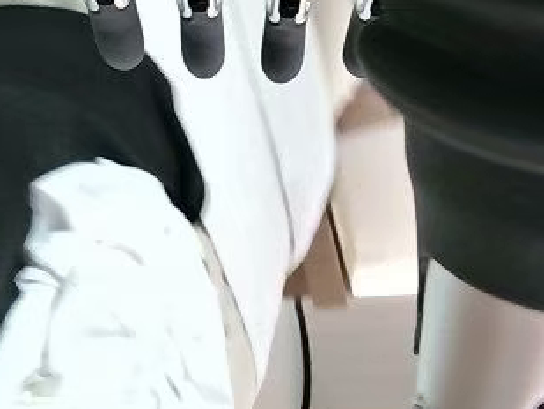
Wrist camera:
Between the spot at (247, 281) and the spot at (460, 318), the one closer to the camera is the spot at (460, 318).
In this image, the depth of the spot at (120, 120) is roughly 44.6 cm.
When the spot at (474, 187) and the spot at (175, 184) are compared by distance to the camera, the closer is the spot at (474, 187).
The distance separating the spot at (175, 184) and the spot at (247, 281) is roughly 32.5 cm.
Along the camera's viewing axis, the spot at (516, 337) is 6.9 cm out.
The distance of the spot at (516, 337) from the spot at (120, 120) is about 41.5 cm.
